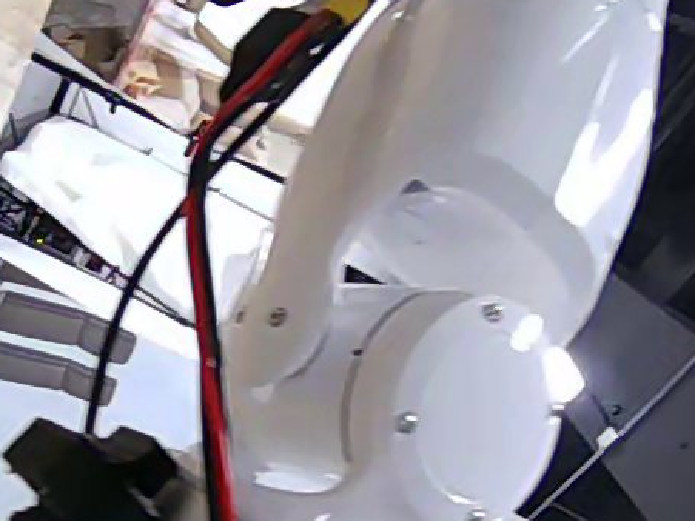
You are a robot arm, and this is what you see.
| the spot at (649, 298) z-depth | 415 cm |
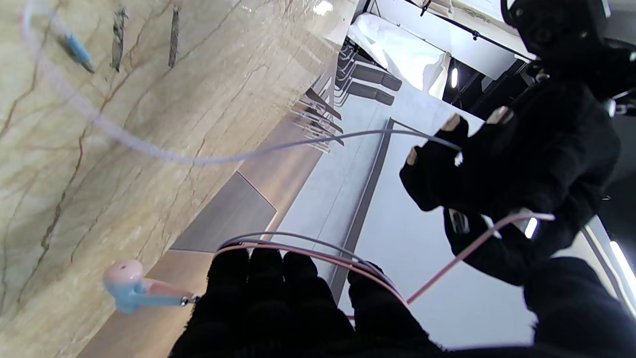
| the blue plug at (77, 49) z-depth | 16 cm |
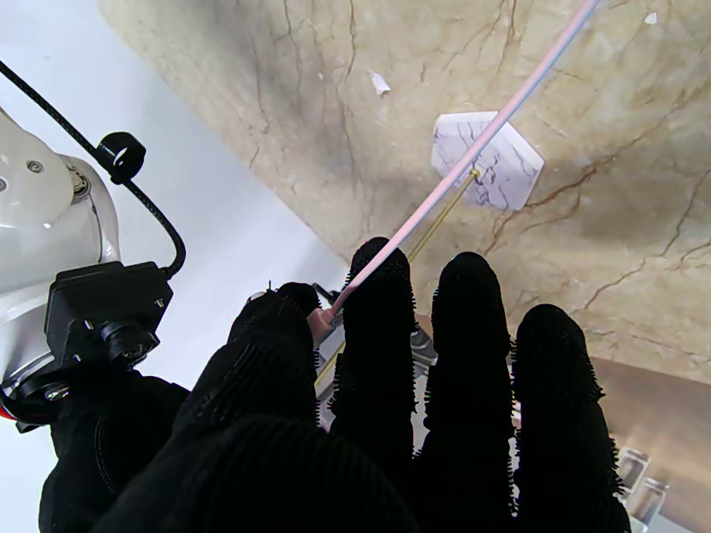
| the spot at (91, 246) z-depth | 22 cm |
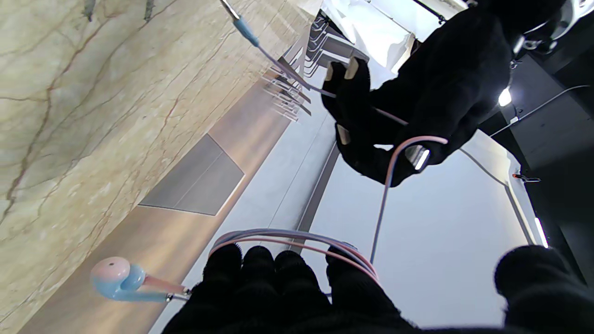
| the spot at (358, 140) z-depth | 19 cm |
